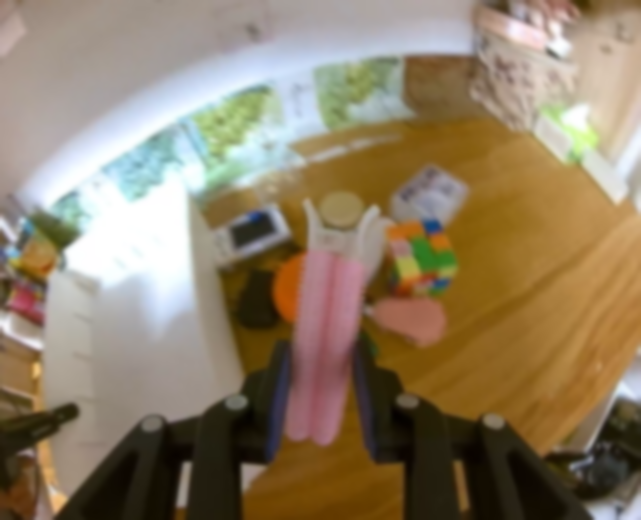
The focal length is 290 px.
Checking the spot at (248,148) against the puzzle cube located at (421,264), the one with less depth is the puzzle cube located at (421,264).
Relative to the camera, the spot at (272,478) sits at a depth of 20 centimetres.
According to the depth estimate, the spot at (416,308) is 25 centimetres from the camera.
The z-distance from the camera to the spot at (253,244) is 30 centimetres.
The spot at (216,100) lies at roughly 35 centimetres from the camera.
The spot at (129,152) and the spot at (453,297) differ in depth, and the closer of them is the spot at (453,297).
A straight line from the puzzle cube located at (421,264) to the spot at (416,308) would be 5 centimetres long.
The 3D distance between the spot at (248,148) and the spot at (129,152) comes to 20 centimetres.
